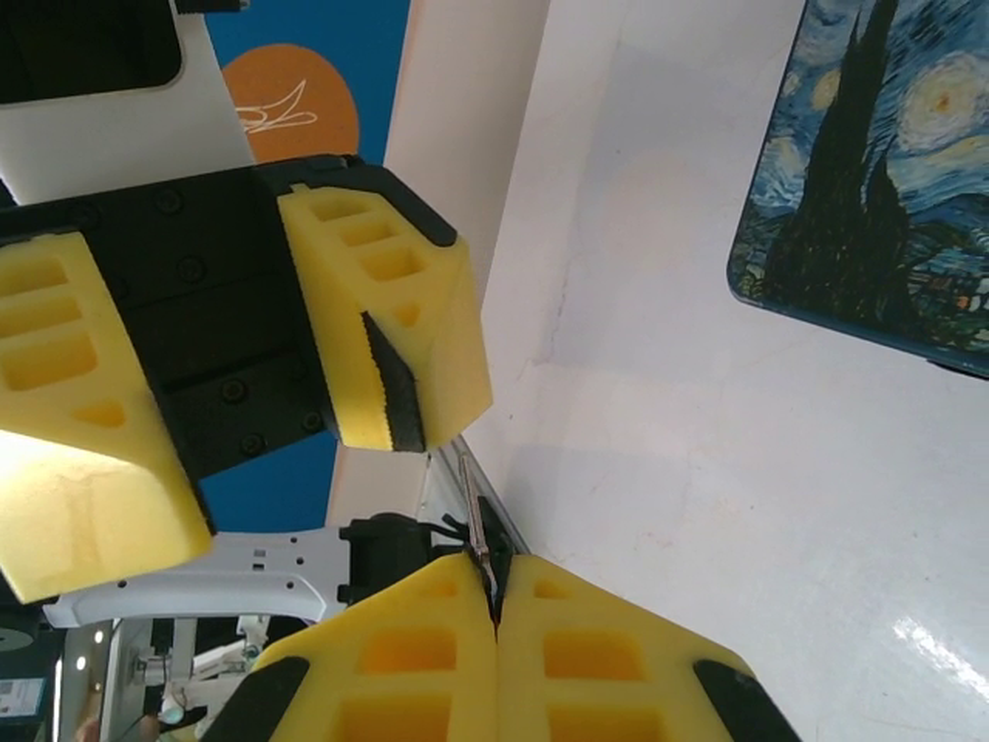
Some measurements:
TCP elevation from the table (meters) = 0.185
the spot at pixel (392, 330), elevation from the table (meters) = 0.206
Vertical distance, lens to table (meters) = 0.222
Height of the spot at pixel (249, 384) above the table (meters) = 0.227
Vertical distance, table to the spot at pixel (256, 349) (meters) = 0.226
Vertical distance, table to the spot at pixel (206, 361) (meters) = 0.236
